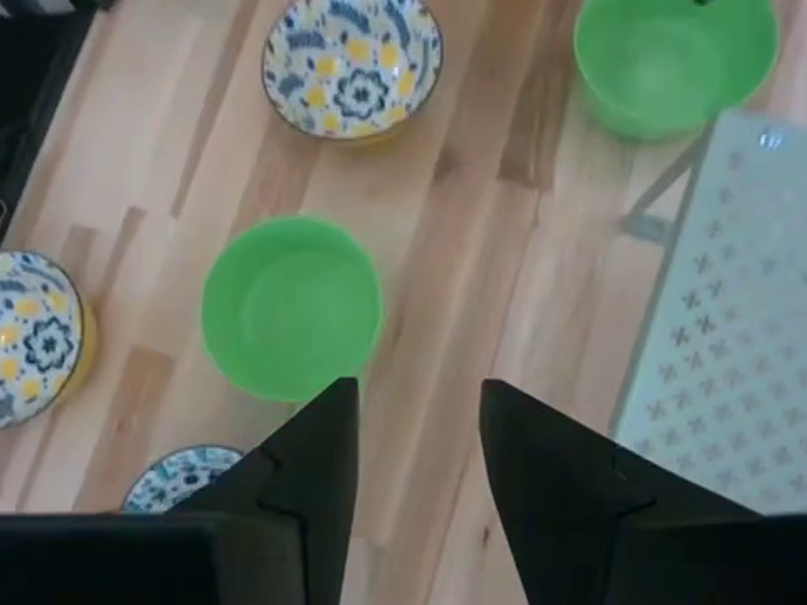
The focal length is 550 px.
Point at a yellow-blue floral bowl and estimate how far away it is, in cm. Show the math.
Position in the image: (352, 64)
Endpoints: (263, 70), (439, 70)
Size in the image = 439 − 263 = 176 px
Real size ≈ 11.7 cm
Depth = focal length × real size ÷ size in the image = 550 × 11.7 ÷ 176 = 36.6 cm
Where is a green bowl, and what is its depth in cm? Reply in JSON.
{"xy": [676, 56], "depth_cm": 37.5}
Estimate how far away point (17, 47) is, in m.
0.47
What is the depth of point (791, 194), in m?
0.23
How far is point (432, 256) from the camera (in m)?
0.38
